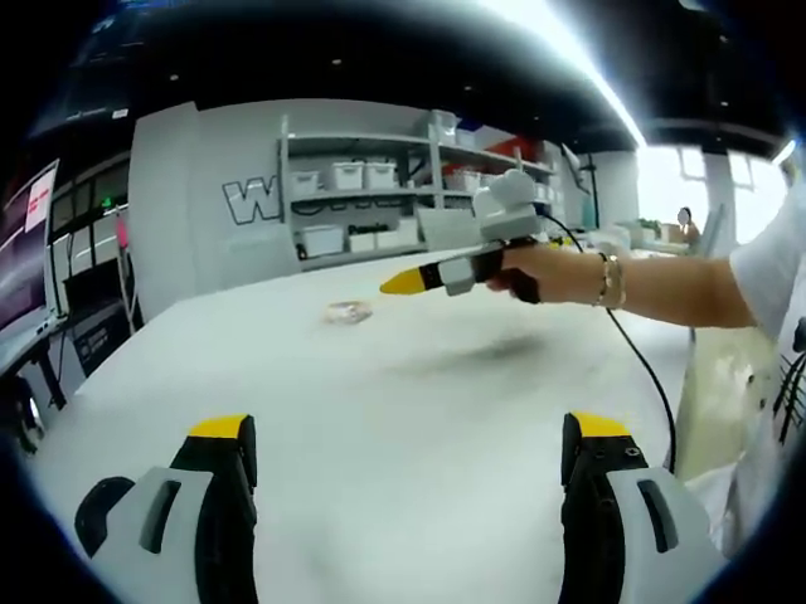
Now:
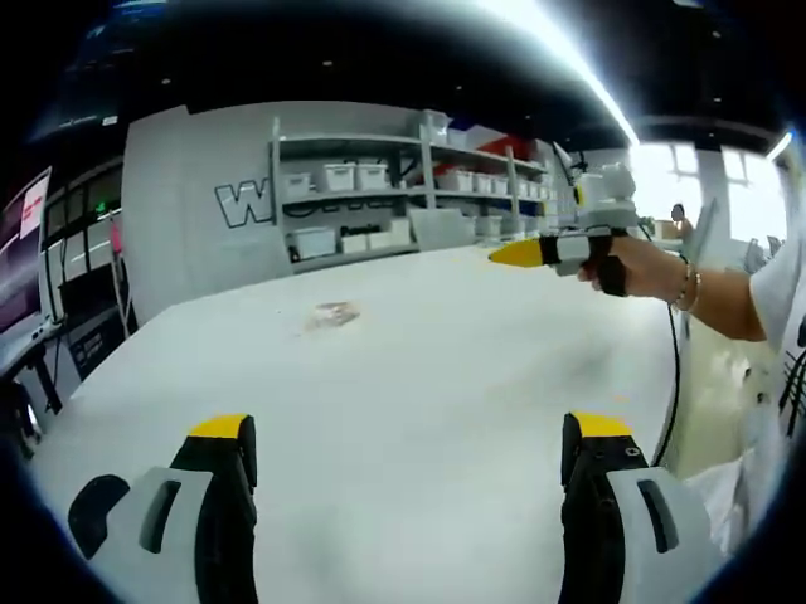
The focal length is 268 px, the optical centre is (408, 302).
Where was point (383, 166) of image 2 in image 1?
[392, 165]
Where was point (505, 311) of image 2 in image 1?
[515, 313]
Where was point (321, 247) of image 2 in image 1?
[329, 245]
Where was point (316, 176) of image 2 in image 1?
[325, 175]
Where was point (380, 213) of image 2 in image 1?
[388, 212]
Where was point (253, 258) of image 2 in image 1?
[261, 255]
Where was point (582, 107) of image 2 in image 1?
[588, 108]
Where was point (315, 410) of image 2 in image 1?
[326, 410]
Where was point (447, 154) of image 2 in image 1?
[455, 154]
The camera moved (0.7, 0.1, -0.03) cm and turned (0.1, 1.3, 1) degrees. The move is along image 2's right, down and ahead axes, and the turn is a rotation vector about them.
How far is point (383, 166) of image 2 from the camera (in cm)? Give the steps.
Match in image 1: (392, 165)
Lens distortion: too large to triangulate
Depth ≈ 261.0 cm
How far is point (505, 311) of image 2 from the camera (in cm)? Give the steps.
Match in image 1: (515, 313)
Lens distortion: small
Without the rotation = (515, 313) rotated by (-0.1, -1.3, -1) degrees = (508, 312)
Shift in x = 508 − 505 = 3 px, too small to triangulate
Depth ≈ 42.4 cm
